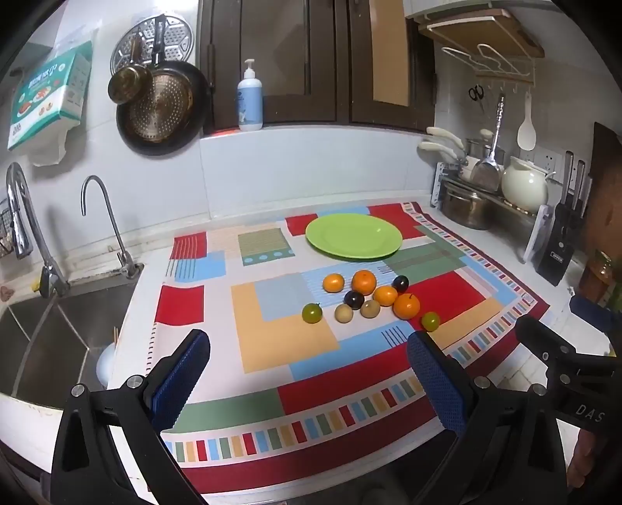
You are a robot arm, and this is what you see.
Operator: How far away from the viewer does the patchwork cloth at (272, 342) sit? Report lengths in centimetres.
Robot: about 30.7 cm
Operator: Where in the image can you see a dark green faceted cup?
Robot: not in frame
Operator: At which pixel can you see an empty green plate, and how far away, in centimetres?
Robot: (354, 235), 55.7 cm
